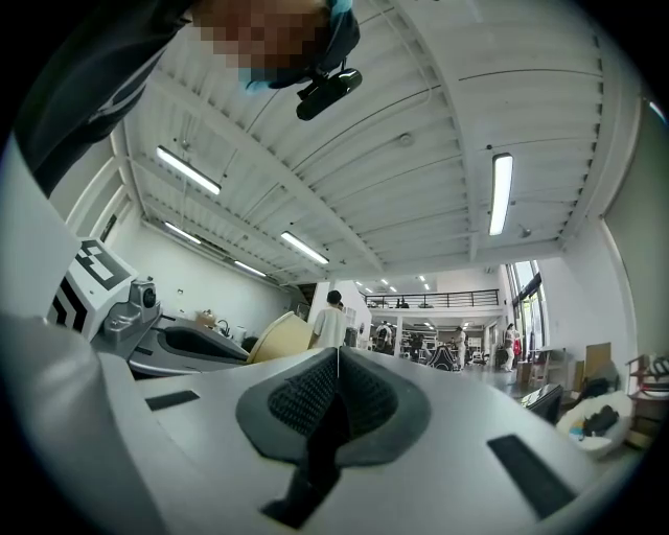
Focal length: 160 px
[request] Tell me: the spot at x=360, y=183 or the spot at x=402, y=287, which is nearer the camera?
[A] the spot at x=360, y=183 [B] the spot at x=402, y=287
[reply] [A]
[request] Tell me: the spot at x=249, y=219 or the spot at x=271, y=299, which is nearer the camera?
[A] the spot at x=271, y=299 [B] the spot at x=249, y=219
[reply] [B]
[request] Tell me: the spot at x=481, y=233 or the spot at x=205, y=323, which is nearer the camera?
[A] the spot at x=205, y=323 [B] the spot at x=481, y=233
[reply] [B]
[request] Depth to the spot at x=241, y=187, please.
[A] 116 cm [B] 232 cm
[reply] [B]
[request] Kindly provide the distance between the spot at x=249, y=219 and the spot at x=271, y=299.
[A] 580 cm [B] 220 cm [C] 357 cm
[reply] [C]
